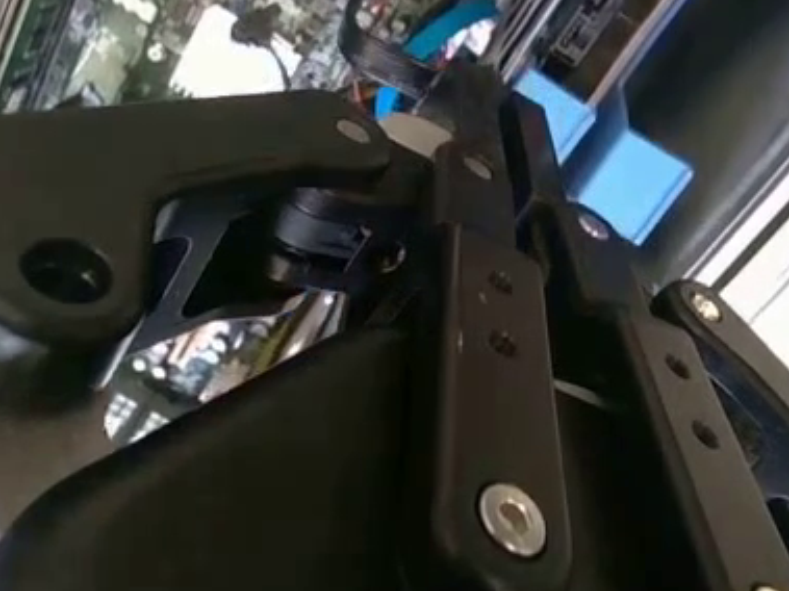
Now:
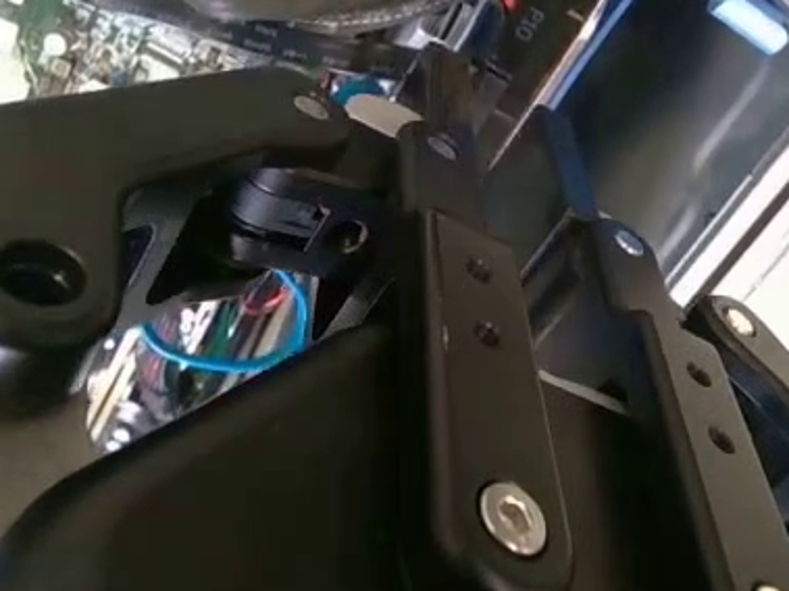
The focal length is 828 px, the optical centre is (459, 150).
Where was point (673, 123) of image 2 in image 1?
[775, 50]
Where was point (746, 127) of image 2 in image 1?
out of view
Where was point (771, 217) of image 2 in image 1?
out of view
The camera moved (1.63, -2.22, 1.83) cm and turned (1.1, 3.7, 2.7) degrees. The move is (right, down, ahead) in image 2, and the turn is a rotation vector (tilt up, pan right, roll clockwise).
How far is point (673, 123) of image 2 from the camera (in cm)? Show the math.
In image 1: (775, 50)
Lens distortion: small
Corrected for the turn = (775, 50) rotated by (-1.1, -3.7, -2.7) degrees = (710, 55)
Parallax in y = 55 - 123 = -68 px
Pixels from centre = 55 - 150 = -95 px
Depth = (focal length · move down - pixels from centre · move ahead) / parallax = (828 · (-2.22) - (-95) · 1.83) / (-68) = (-1838.16 - (-173.85)) / (-68) = -1664.31 / (-68) = 24.5 cm
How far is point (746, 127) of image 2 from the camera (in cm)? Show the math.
In image 1: out of view, so can't triangulate
Estimated depth ≈ 19.9 cm
